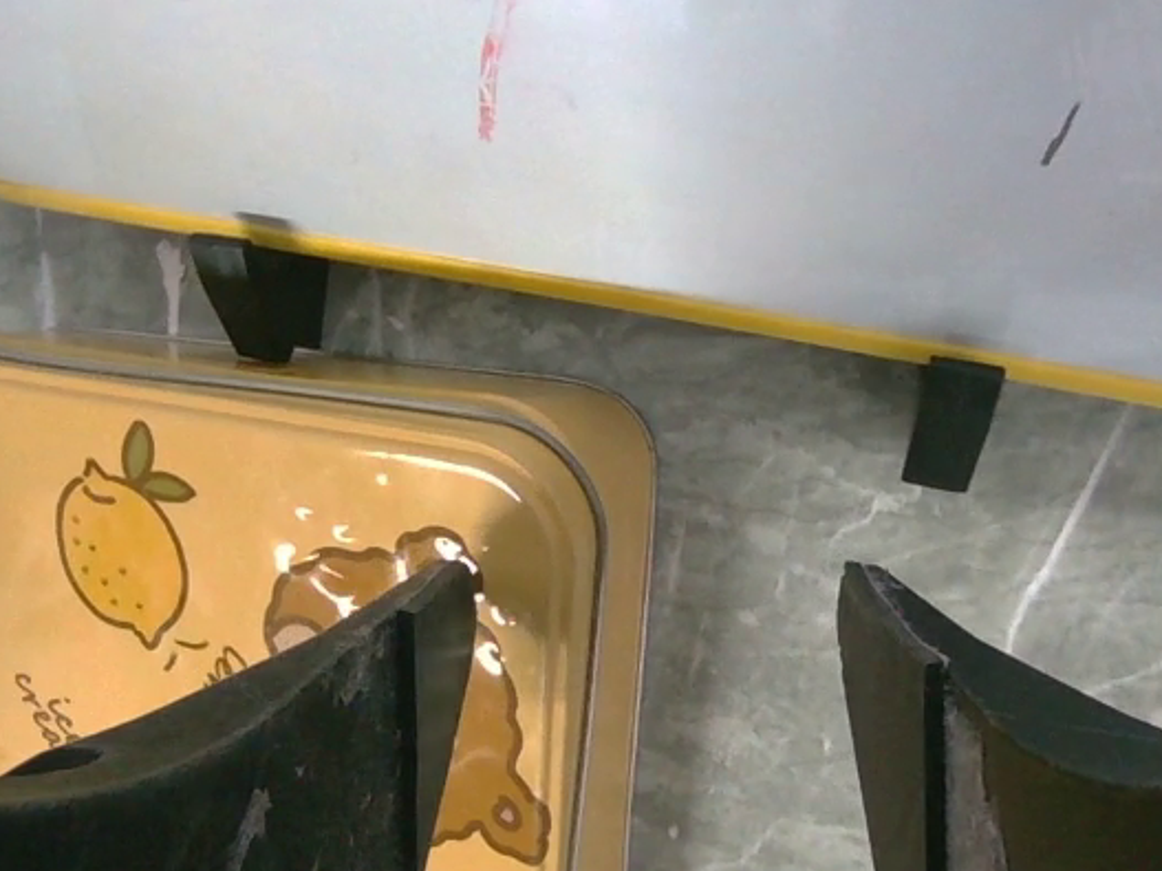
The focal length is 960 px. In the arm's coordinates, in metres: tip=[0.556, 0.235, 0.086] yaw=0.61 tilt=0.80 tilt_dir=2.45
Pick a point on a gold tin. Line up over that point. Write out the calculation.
Gold tin: pixel (67, 517)
Where the gripper would land: (749, 516)
Offset right in the picture ≈ -0.113 m
Offset up in the picture ≈ 0.006 m
Picture right, in the arm's axes = (cos(yaw), sin(yaw)) = (cos(0.61), sin(0.61)) = (0.820, 0.573)
Picture up, in the arm's axes = (-sin(yaw), cos(yaw)) = (-0.573, 0.820)
Move = offset right × picture right + offset up × picture up = -0.113 × (0.820, 0.573) + 0.006 × (-0.573, 0.820) = (-0.096, -0.060) m
Goal = tip + move = (0.556, 0.235) + (-0.096, -0.060) = (0.460, 0.175) m
Length of the move = √((-0.096)² + (-0.060)²) = 0.113 m
Lined up before moving (within 0.02 m)? 0.113 ≥ 0.02, so no
